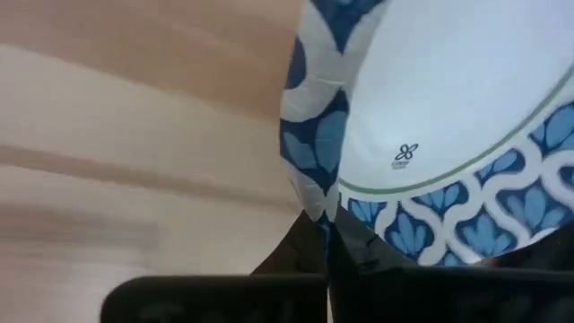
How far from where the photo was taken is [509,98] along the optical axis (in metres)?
0.155

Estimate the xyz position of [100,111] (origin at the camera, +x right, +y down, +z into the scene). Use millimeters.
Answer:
(-67, -18, 103)

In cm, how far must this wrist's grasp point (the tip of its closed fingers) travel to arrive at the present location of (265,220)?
4.1

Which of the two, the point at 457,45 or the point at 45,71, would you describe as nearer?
the point at 45,71

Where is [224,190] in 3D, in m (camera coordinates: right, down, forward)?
(-0.028, 0.012, 0.130)

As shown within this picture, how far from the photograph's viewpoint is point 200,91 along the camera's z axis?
0.358ft

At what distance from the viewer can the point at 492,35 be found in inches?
5.28

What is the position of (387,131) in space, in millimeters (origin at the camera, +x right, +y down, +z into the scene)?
(50, -16, 145)

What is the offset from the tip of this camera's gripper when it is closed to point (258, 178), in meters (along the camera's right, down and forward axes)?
(-0.023, -0.012, 0.023)

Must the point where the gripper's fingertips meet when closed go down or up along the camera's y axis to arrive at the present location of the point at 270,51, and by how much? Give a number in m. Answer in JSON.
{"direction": "up", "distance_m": 0.061}

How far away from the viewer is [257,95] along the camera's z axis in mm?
116

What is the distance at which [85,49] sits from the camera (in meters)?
0.094

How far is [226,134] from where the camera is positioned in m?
0.119

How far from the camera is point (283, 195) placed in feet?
0.457

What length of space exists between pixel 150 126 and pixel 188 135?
0.014 metres

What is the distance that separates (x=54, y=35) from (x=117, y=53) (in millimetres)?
18

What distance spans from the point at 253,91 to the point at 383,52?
58 millimetres

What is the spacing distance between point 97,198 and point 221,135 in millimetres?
56

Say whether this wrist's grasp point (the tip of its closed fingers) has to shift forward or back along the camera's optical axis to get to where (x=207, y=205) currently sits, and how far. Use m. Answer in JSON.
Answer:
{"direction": "forward", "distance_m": 0.022}

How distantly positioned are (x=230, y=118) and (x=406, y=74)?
8.2 centimetres

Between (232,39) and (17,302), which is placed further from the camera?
(17,302)

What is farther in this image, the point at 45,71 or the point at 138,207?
the point at 138,207

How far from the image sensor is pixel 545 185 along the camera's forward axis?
0.535ft

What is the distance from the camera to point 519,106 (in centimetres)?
15.8

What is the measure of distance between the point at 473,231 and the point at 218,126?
0.154 meters
